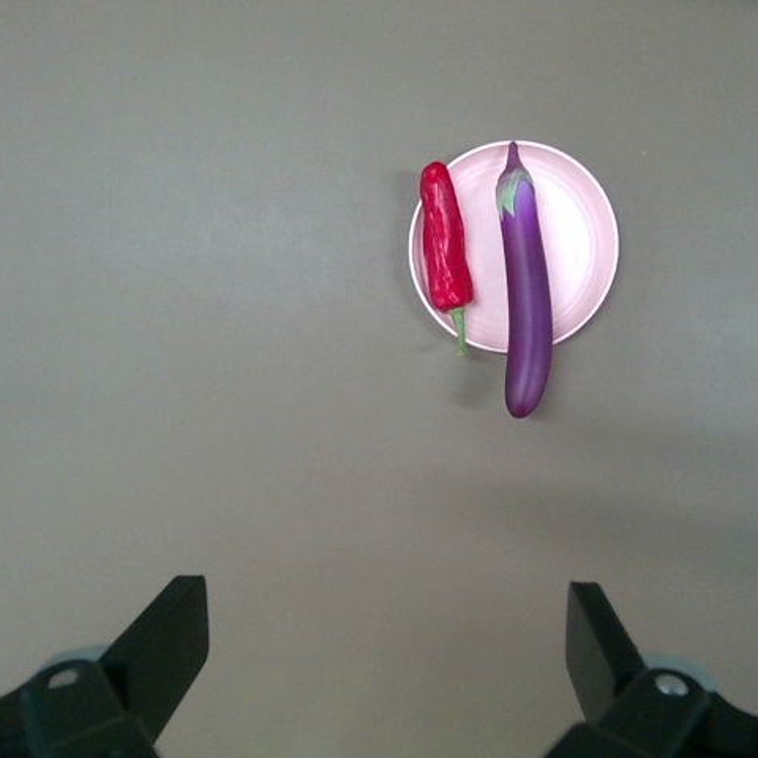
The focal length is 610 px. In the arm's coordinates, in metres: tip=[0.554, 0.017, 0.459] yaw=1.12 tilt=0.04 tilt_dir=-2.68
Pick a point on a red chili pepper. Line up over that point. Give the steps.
Red chili pepper: at (450, 291)
Spot straight below the gripper: (431, 417)
Gap right in the image ≈ 0.021 m
Gap up in the image ≈ 0.122 m
Image right, in the arm's axes = (cos(yaw), sin(yaw)) = (cos(1.12), sin(1.12)) = (0.436, 0.900)
Image up, in the arm's axes = (-sin(yaw), cos(yaw)) = (-0.900, 0.436)
Move = gap right × image right + gap up × image up = 0.021 × (0.436, 0.900) + 0.122 × (-0.900, 0.436) = (-0.101, 0.072) m
Target = tip + move = (0.554, 0.017) + (-0.101, 0.072) = (0.453, 0.089) m
Distance to move = √((-0.101)² + 0.072²) = 0.124 m
Already lined up (within 0.02 m)? 0.124 ≥ 0.02, so no
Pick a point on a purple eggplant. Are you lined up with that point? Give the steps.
Purple eggplant: at (528, 351)
Spot straight below the gripper: (431, 417)
Gap right in the image ≈ 0.089 m
Gap up in the image ≈ 0.066 m
Image right, in the arm's axes = (cos(yaw), sin(yaw)) = (cos(1.12), sin(1.12)) = (0.436, 0.900)
Image up, in the arm's axes = (-sin(yaw), cos(yaw)) = (-0.900, 0.436)
Move = gap right × image right + gap up × image up = 0.089 × (0.436, 0.900) + 0.066 × (-0.900, 0.436) = (-0.021, 0.109) m
Target = tip + move = (0.554, 0.017) + (-0.021, 0.109) = (0.533, 0.126) m
Distance to move = √((-0.021)² + 0.109²) = 0.111 m
Lined up (within 0.02 m)? 0.111 ≥ 0.02, so no
